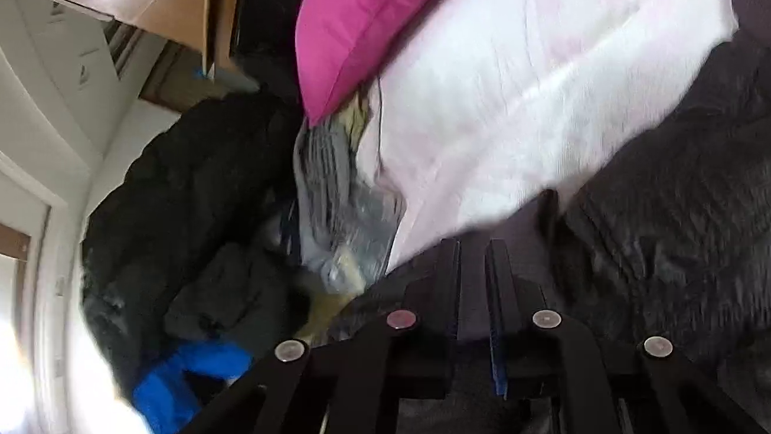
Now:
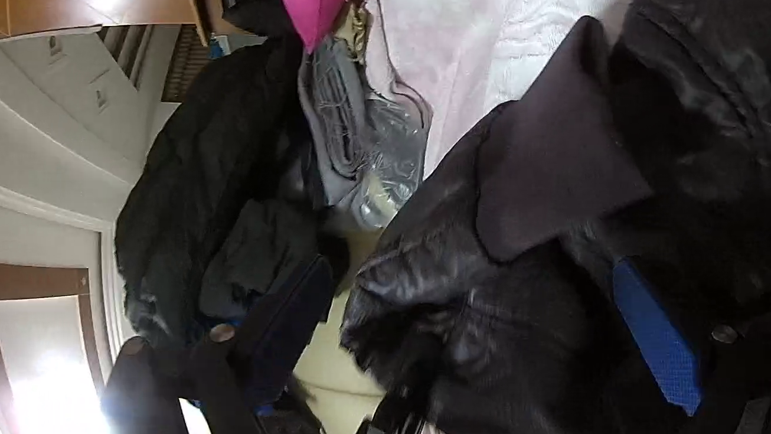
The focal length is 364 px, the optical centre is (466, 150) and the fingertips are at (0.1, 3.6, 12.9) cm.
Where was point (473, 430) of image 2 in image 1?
out of view
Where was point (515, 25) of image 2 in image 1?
[492, 161]
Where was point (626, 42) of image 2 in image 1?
[567, 221]
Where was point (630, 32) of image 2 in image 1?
[571, 214]
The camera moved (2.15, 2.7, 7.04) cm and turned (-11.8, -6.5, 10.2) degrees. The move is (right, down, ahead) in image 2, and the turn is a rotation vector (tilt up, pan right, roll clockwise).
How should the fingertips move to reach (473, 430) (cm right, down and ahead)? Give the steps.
In image 1: out of view, so can't triangulate
Depth ≈ 14.5 cm
Right of the camera ≈ 0.4 cm
Down from the camera ≈ 14.3 cm
Offset = (right, down, depth) − fingertips = (0.4, 14.3, 14.5) − (0.1, 3.6, 12.9) = (0.3, 10.7, 1.6) cm
Between the fingers? no
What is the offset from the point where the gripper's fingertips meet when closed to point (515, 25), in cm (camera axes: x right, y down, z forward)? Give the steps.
In image 1: (492, 161)
Lens distortion: too large to triangulate
Depth ≈ 26.2 cm
Right of the camera ≈ 3.7 cm
Down from the camera ≈ -9.5 cm
Offset = (right, down, depth) − fingertips = (3.7, -9.5, 26.2) − (0.1, 3.6, 12.9) = (3.6, -13.1, 13.3) cm
Between the fingers? no
